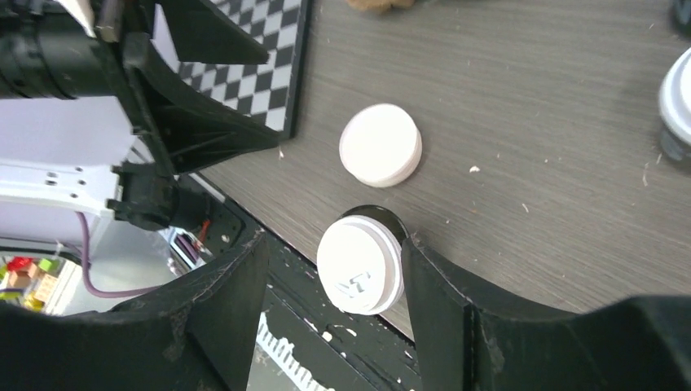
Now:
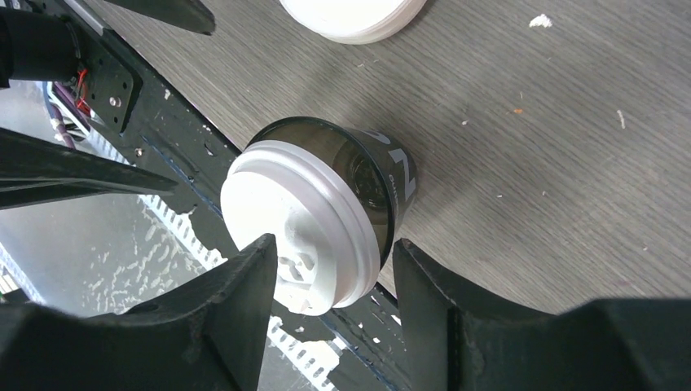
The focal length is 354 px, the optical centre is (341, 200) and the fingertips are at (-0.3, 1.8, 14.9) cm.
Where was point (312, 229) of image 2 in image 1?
[375, 253]
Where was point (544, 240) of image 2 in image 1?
[508, 282]
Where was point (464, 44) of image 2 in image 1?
[439, 182]
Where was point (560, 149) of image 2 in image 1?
[501, 227]
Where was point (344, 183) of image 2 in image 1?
[391, 233]
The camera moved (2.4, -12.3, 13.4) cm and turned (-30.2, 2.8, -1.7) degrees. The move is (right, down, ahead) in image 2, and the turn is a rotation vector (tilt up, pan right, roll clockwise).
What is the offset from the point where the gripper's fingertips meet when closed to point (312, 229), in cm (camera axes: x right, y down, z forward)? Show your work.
Same point in image 1: (375, 253)
Lens distortion: small
Corrected for the turn = (375, 253) rotated by (30.2, -2.8, 1.7) degrees = (360, 60)
Shift in y = 60 − 229 = -169 px
Pixels from centre = 60 − 200 = -140 px
Depth = (focal length × move down − pixels from centre × move ahead) ÷ shift = (354 × (-12.3) − (-140) × 13.4) ÷ (-169) = (-4354.2 − (-1876)) ÷ (-169) = -2478.2 ÷ (-169) = 14.7 cm
Right of the camera = (x − centre x) × depth ÷ focal length = (312 − 341) × 14.7 ÷ 354 = -1.2 cm
Down from the camera = (y − centre y) × depth ÷ focal length = (229 − 200) × 14.7 ÷ 354 = 1.2 cm
Offset = (right, down, depth) − fingertips = (-1.2, 1.2, 14.7) − (-0.3, 1.8, 14.9) = (-0.9, -0.6, -0.2) cm
Would the fingertips close on that exact spot? yes
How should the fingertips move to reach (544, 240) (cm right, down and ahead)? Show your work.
Same point in image 1: (508, 282)
Lens distortion: small
Corrected for the turn = (508, 282) rotated by (30.2, -2.8, 1.7) degrees = (490, 96)
Shift in y = 96 − 240 = -144 px
Pixels from centre = 96 − 200 = -104 px
Depth = (focal length × move down − pixels from centre × move ahead) ÷ shift = (354 × (-12.3) − (-104) × 13.4) ÷ (-144) = (-4354.2 − (-1393.6)) ÷ (-144) = -2960.6 ÷ (-144) = 20.6 cm
Right of the camera ≈ 12.0 cm
Down from the camera ≈ 2.4 cm
Offset = (right, down, depth) − fingertips = (12.0, 2.4, 20.6) − (-0.3, 1.8, 14.9) = (12.3, 0.6, 5.7) cm
Would the fingertips close on that exact spot? no
